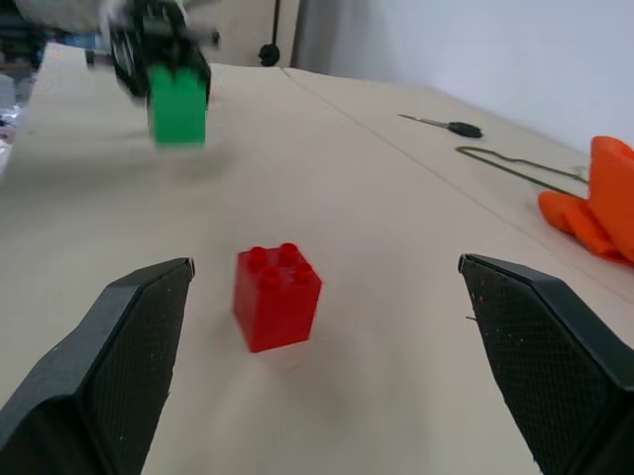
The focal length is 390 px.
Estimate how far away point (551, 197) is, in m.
0.363
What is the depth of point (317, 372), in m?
0.176
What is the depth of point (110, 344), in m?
0.062
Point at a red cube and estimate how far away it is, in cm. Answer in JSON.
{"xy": [278, 286], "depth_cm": 16.8}
